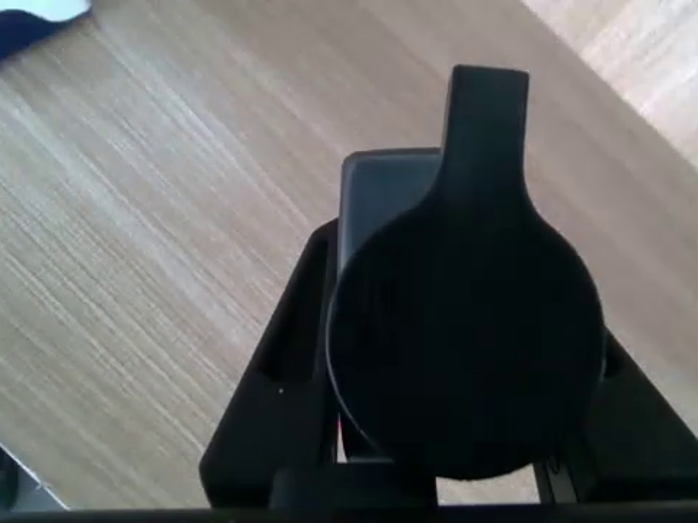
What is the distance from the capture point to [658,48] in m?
0.34

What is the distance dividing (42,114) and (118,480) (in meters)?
0.22

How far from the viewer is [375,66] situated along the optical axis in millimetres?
348

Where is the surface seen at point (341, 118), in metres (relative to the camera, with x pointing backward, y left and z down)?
(-0.333, 0.005, -0.101)

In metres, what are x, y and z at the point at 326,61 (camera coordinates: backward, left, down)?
(-0.341, 0.015, -0.144)

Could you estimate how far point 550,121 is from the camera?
36.6 centimetres

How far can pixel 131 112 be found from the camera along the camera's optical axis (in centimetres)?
30.8

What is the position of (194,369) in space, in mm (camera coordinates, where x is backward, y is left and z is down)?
(-280, 88, 62)

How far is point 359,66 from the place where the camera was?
0.34m

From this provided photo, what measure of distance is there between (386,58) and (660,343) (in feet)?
0.96

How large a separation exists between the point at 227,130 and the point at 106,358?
157 mm

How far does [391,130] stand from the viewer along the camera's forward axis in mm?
338

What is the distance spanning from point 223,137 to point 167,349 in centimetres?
13.8

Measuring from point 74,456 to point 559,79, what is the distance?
1.384 feet

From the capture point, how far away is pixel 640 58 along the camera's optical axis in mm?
357

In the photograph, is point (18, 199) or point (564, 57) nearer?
point (18, 199)

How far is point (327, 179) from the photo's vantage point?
32.1 cm

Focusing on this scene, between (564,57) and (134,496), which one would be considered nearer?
(134,496)

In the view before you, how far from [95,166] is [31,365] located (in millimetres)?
119

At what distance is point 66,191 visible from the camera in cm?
29.0
